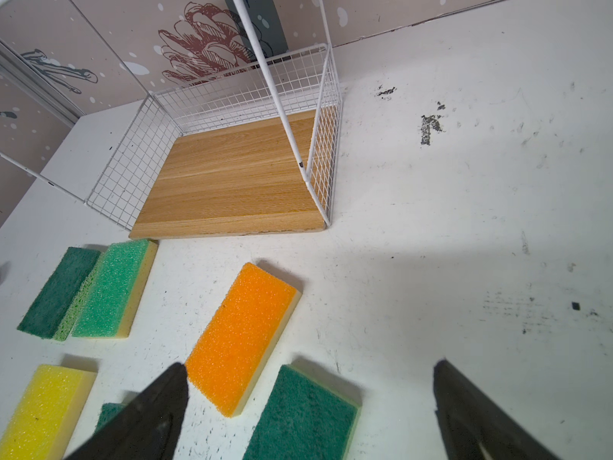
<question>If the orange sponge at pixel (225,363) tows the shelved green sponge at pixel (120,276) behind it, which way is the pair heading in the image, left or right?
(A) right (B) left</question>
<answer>A</answer>
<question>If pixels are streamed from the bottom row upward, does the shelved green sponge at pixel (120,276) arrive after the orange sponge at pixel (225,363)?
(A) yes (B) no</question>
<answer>A</answer>
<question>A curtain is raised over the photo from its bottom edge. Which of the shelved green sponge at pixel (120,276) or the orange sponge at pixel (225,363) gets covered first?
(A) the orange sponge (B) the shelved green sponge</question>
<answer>A</answer>
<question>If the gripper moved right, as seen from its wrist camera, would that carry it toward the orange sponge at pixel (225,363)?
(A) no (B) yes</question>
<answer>A</answer>
